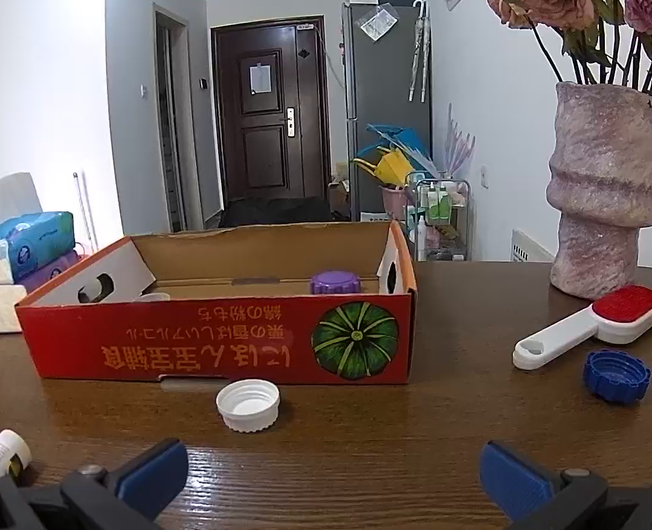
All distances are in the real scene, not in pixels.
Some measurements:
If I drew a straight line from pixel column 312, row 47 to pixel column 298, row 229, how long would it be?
4.375 meters.
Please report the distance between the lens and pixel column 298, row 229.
0.507 meters.
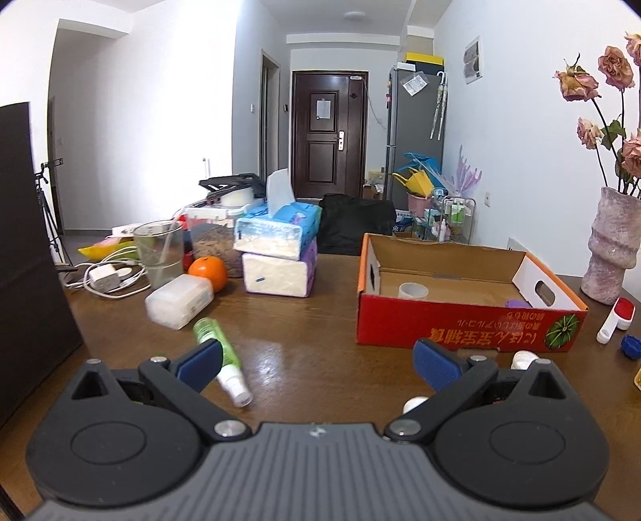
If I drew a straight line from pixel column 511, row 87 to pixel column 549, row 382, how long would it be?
1.823 meters.
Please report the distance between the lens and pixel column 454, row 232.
1.899 meters.
